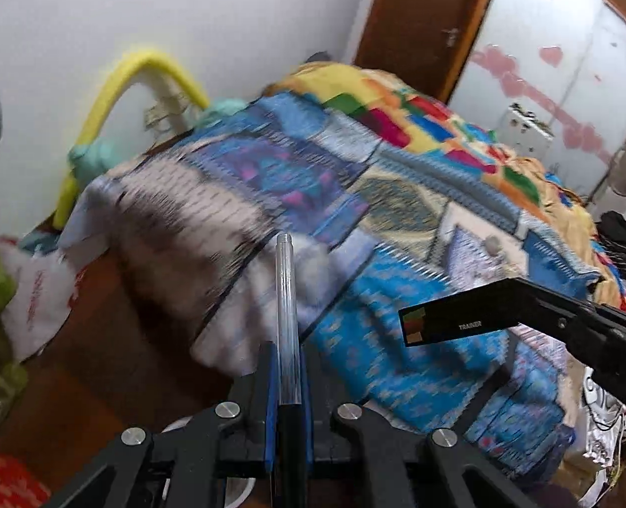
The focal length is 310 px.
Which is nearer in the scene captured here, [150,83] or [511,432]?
[511,432]

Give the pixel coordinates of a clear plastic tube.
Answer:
[289, 320]

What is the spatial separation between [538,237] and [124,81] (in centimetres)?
129.4

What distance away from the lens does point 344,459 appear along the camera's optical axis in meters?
0.06

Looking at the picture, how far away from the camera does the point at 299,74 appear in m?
0.81

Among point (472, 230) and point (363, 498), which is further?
point (472, 230)

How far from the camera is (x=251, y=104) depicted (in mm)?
671

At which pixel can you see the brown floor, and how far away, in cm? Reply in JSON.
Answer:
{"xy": [101, 382], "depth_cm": 58.0}

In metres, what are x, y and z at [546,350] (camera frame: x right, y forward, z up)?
(0.406, 0.392, -0.154)

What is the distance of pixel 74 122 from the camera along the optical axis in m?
0.69

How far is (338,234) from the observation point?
17.29 inches

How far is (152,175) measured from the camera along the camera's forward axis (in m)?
0.39

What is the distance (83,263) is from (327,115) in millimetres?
673

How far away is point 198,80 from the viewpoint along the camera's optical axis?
1147 millimetres

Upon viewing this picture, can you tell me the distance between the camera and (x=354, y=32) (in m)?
2.35

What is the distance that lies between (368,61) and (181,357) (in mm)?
2932

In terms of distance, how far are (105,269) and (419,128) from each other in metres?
1.04

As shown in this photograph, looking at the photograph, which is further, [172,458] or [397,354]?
[397,354]

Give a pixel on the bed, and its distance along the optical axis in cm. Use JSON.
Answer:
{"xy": [415, 372], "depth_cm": 36.8}

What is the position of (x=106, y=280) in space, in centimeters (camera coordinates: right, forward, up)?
(-62.1, 77.0, -7.1)
